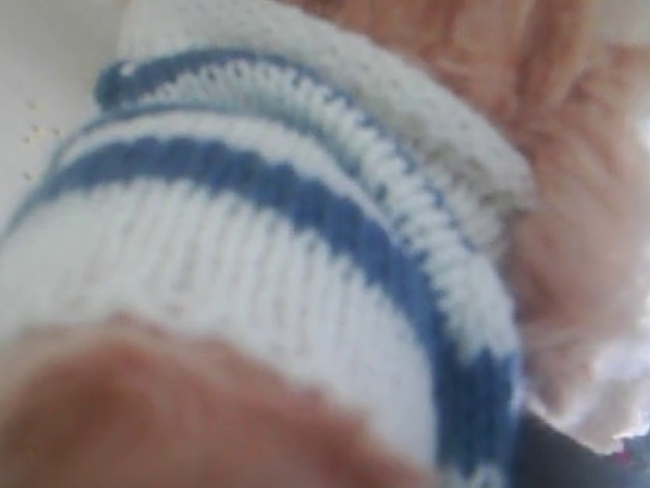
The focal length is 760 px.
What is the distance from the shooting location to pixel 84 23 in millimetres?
204

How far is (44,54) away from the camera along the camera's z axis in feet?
0.63

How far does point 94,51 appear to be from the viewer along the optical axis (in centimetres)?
20.9

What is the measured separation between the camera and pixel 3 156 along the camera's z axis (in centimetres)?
18.4
